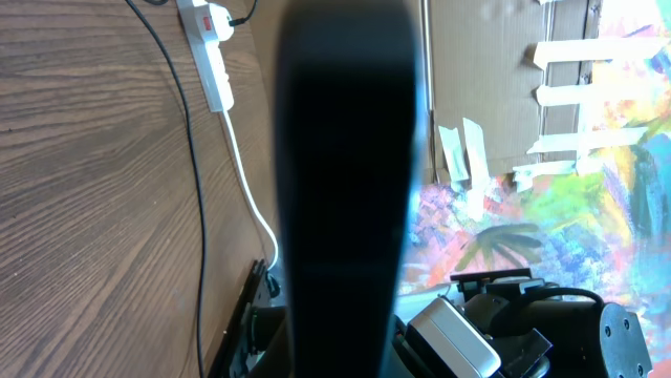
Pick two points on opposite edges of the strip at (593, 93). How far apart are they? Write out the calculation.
Physical size ≈ 31.3 cm
Edges: (536, 95), (650, 93)
Apparent size = √((650 − 536)² + (95 − 93)²) = 114 px
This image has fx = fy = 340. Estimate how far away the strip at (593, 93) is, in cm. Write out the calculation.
Distance from the camera = focal length × physical size / apparent size = 340 × 31.3 / 114 = 93.4 cm
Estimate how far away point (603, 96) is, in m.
0.928
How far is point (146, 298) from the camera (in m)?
0.332
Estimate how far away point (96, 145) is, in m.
0.296
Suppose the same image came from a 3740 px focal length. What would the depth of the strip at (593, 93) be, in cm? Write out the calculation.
Distance from the camera = focal length × physical size / apparent size = 3740 × 31.3 / 114 = 1026.9 cm
